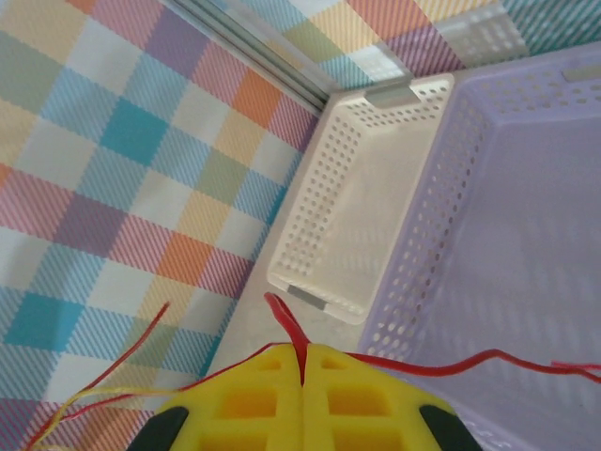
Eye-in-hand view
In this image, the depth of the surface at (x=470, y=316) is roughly 0.372 metres.
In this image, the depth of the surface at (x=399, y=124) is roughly 0.539 metres.
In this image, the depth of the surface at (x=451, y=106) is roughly 0.391 metres.
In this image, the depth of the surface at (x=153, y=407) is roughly 0.729 metres.
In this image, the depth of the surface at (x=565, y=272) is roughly 0.322 metres.
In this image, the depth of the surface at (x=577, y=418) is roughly 0.281 metres.
